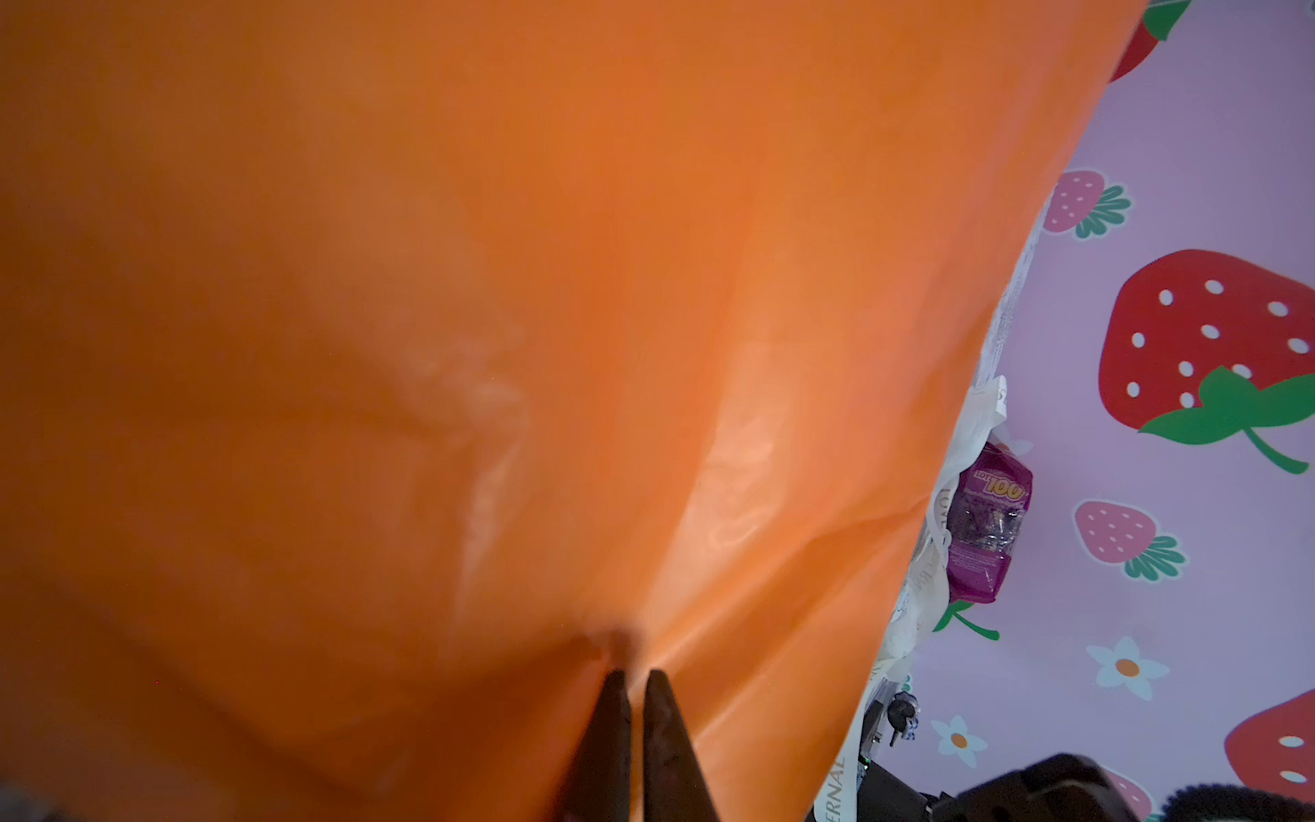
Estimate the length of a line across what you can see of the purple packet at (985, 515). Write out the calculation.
Real span ≈ 16.7 cm
Edges: (958, 600), (1007, 450)
Span in pixels = √((1007 − 958)² + (600 − 450)²) = 158 px
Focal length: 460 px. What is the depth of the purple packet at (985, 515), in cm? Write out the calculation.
Depth = focal length × real span / span in pixels = 460 × 16.7 / 158 = 48.6 cm
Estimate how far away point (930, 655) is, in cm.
64.5
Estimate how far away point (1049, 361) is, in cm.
54.4
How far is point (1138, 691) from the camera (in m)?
0.513
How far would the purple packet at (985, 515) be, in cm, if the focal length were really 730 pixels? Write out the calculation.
Depth = focal length × real span / span in pixels = 730 × 16.7 / 158 = 77.2 cm
